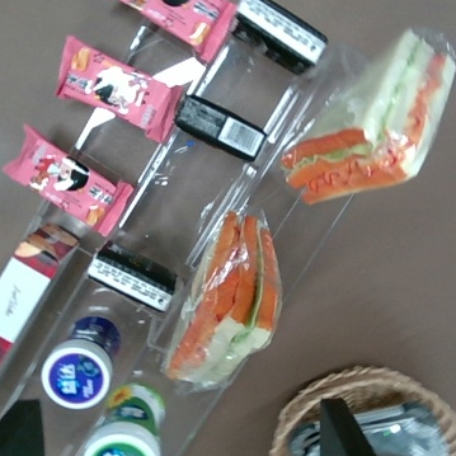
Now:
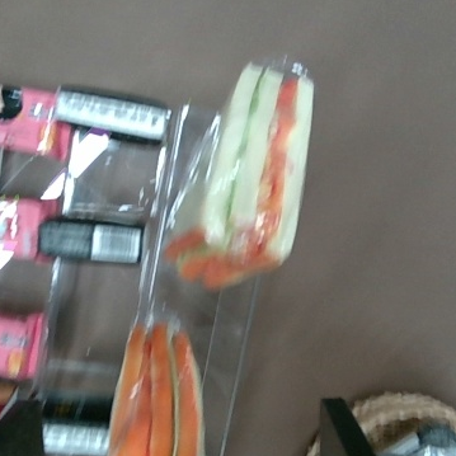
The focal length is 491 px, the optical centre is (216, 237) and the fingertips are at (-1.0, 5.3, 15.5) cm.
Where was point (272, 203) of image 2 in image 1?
[415, 132]
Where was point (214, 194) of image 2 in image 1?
[375, 108]
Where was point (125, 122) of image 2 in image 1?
[289, 39]
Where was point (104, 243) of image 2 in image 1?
[232, 133]
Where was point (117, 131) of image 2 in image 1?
[279, 45]
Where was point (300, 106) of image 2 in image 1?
[445, 75]
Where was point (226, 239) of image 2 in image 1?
[375, 144]
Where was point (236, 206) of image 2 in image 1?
[390, 123]
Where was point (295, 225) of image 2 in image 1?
[423, 158]
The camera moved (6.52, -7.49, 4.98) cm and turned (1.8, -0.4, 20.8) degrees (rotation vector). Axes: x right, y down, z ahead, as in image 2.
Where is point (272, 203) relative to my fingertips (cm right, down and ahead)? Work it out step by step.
Same point in image 1: (415, 132)
Lens distortion: small
With the camera's turn undone = (415, 132) rotated by (-1.8, 0.4, -20.8) degrees = (370, 84)
Parallax in y = 84 − 203 = -119 px
Pixels from centre = 84 − 237 = -153 px
Depth = (focal length × move down − pixels from centre × move ahead) ÷ parallax = (491 × (-7.49) − (-153) × 4.98) ÷ (-119) = (-3677.59 − (-761.94)) ÷ (-119) = -2915.65 ÷ (-119) = 24.5 cm
Right of the camera = (x − centre x) × depth ÷ focal length = (272 − 216) × 24.5 ÷ 491 = 2.8 cm
Down from the camera = (y − centre y) × depth ÷ focal length = (203 − 237) × 24.5 ÷ 491 = -1.7 cm
Offset = (right, down, depth) − fingertips = (2.8, -1.7, 24.5) − (-1.0, 5.3, 15.5) = (3.8, -7.0, 9.0) cm
Between the fingers? no
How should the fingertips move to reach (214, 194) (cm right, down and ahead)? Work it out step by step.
Same point in image 1: (375, 108)
Lens distortion: small
With the camera's turn undone = (375, 108) rotated by (-1.8, 0.4, -20.8) degrees = (324, 76)
Parallax in y = 76 − 194 = -118 px
Pixels from centre = 76 − 237 = -161 px
Depth = (focal length × move down − pixels from centre × move ahead) ÷ parallax = (491 × (-7.49) − (-161) × 4.98) ÷ (-118) = (-3677.59 − (-801.78)) ÷ (-118) = -2875.81 ÷ (-118) = 24.4 cm
Right of the camera = (x − centre x) × depth ÷ focal length = (214 − 216) × 24.4 ÷ 491 = -0.1 cm
Down from the camera = (y − centre y) × depth ÷ focal length = (194 − 237) × 24.4 ÷ 491 = -2.1 cm
Offset = (right, down, depth) − fingertips = (-0.1, -2.1, 24.4) − (-1.0, 5.3, 15.5) = (0.9, -7.4, 8.9) cm
Between the fingers? no
